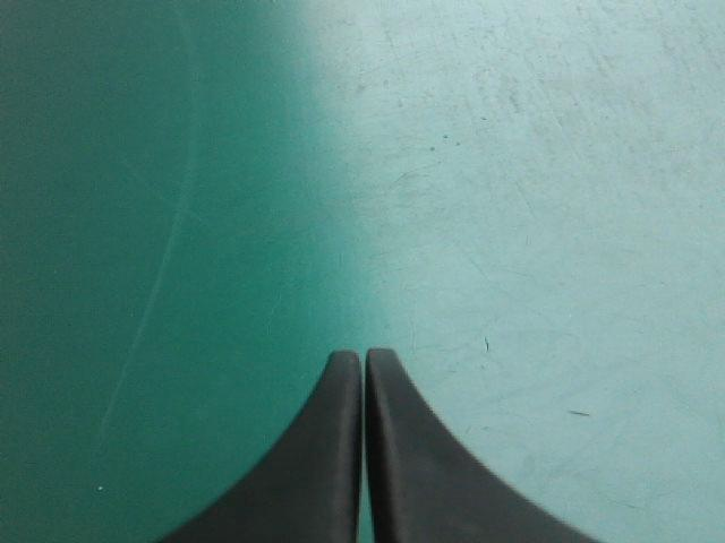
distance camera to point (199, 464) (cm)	26
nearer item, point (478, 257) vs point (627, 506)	point (627, 506)
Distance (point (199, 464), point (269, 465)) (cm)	21
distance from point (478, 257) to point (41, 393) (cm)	24
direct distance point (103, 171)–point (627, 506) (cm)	34
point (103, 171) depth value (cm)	36
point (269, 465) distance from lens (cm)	8
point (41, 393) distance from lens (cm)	28
